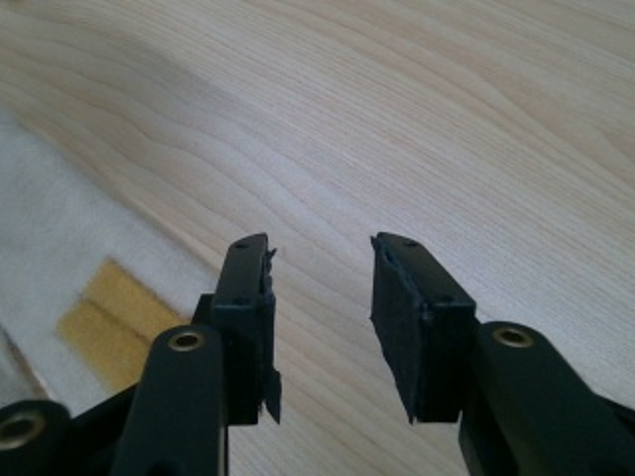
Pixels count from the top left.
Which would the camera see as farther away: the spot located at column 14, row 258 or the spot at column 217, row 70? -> Given the spot located at column 14, row 258 and the spot at column 217, row 70, the farther one from the lens is the spot at column 217, row 70.
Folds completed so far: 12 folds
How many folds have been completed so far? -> 12 folds have been completed so far.
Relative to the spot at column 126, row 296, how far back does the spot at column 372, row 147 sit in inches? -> Taking the spot at column 126, row 296 as the reference, the spot at column 372, row 147 is farther away by 1.1 in.
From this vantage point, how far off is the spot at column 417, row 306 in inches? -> From where the picture was taken, the spot at column 417, row 306 is about 2.9 in away.
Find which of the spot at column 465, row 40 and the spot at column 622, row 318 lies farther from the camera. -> Depth comparison of the spot at column 465, row 40 and the spot at column 622, row 318: the farther is the spot at column 465, row 40.
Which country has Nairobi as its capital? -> Nairobi is the capital of Kenya.
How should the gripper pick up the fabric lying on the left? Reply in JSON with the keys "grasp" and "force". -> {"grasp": "pinch a raised fold or an edge between the fingertips", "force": "gentle but firm enough that it doesn't slip"}
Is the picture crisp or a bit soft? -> The picture is a bit soft and grainy, though the main shapes are easy to make out.
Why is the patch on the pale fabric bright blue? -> The patch on the pale fabric isn't blue; it is a mustard yellow.
